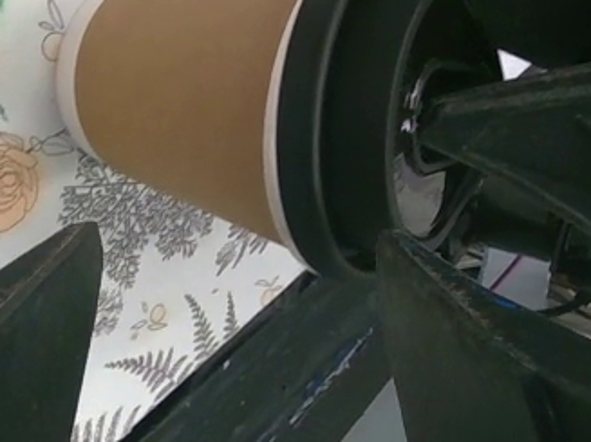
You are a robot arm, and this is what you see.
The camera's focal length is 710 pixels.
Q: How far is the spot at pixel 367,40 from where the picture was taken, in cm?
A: 14.7 centimeters.
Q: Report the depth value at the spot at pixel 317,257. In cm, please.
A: 15.9 centimeters.
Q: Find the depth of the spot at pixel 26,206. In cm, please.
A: 20.9 centimeters.
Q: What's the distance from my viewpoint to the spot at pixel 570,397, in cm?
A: 6.7 centimeters.
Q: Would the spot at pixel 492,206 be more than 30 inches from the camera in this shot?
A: No.
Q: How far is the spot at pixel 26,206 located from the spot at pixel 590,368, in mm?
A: 173 millimeters.
